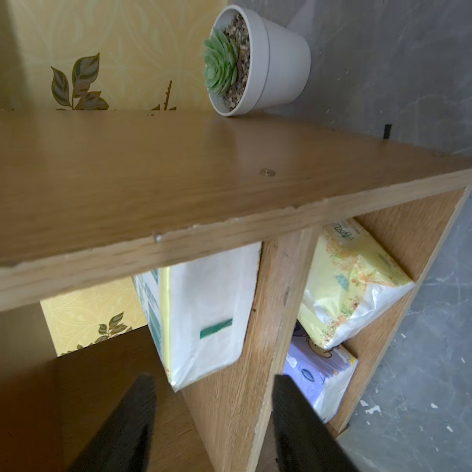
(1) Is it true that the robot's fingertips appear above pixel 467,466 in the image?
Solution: yes
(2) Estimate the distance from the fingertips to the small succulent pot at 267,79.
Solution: 26.5cm
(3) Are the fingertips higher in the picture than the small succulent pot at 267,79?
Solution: no
